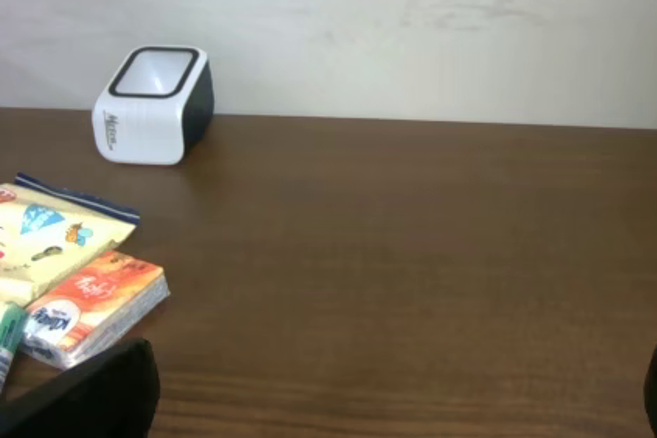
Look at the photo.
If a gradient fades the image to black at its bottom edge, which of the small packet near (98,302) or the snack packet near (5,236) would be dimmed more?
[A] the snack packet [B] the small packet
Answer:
B
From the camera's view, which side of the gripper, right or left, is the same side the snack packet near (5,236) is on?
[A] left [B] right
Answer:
A
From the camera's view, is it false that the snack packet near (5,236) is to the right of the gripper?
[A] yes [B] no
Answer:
A
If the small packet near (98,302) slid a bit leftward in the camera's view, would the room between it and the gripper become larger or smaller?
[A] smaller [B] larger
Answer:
B
